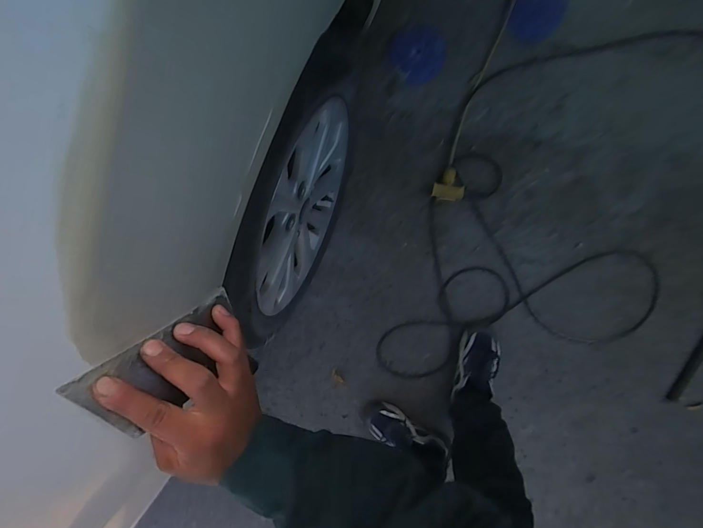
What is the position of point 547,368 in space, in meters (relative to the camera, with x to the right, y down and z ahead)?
(0.554, 0.295, 0.995)

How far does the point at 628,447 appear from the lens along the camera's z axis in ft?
3.261

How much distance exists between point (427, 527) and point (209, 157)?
0.344 m

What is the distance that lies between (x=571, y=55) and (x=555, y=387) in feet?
2.920

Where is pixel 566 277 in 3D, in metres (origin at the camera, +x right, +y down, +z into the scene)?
(0.593, 0.037, 0.971)

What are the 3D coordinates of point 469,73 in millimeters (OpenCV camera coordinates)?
(310, -499, 920)

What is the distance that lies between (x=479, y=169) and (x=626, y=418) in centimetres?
80.5

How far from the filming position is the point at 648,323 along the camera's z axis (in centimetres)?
98.4

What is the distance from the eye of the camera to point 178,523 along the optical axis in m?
1.145

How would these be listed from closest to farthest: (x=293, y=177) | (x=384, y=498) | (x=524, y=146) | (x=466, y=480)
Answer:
(x=384, y=498)
(x=293, y=177)
(x=466, y=480)
(x=524, y=146)

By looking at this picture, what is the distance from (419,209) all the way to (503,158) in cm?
26.2

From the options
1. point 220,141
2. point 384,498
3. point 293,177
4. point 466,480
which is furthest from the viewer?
point 466,480

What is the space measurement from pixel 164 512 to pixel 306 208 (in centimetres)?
115.0

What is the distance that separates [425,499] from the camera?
0.308 metres

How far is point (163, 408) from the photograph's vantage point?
0.269m

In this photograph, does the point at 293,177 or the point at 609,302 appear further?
the point at 609,302

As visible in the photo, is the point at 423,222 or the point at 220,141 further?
the point at 423,222

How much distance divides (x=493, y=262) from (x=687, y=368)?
60.4cm

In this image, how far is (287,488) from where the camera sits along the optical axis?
301 mm

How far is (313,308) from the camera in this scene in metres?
1.044

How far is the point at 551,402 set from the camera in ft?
3.278

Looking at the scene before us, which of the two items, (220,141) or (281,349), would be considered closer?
(220,141)

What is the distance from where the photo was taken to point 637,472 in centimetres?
99.9
